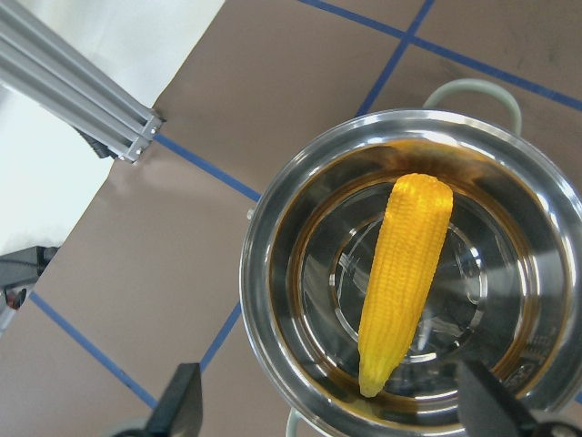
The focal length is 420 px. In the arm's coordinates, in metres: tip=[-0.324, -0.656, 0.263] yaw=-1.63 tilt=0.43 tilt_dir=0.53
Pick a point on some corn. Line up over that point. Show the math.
Corn: at (413, 229)
Spot straight below the gripper: (366, 347)
Gap right in the image ≈ 0.042 m
Gap up in the image ≈ 0.088 m
Image right, in the arm's axes = (cos(yaw), sin(yaw)) = (cos(-1.63), sin(-1.63)) = (-0.059, -0.998)
Image up, in the arm's axes = (-sin(yaw), cos(yaw)) = (0.998, -0.059)
Move = gap right × image right + gap up × image up = 0.042 × (-0.059, -0.998) + 0.088 × (0.998, -0.059) = (0.085, -0.047) m
Goal = tip + move = (-0.324, -0.656) + (0.085, -0.047) = (-0.239, -0.703) m
Length of the move = √(0.085² + (-0.047)²) = 0.097 m
Already lined up (within 0.02 m)? 0.097 ≥ 0.02, so no
